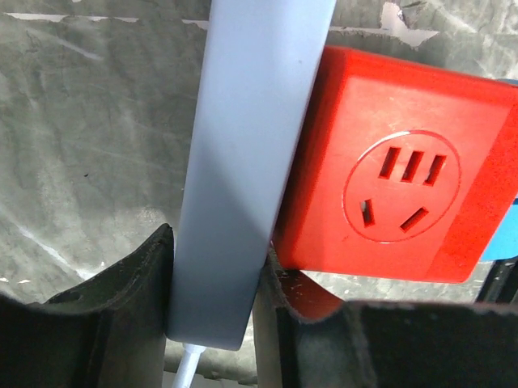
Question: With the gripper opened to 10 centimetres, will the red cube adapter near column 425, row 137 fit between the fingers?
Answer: Yes

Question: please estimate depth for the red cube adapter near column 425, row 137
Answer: 8.3 centimetres

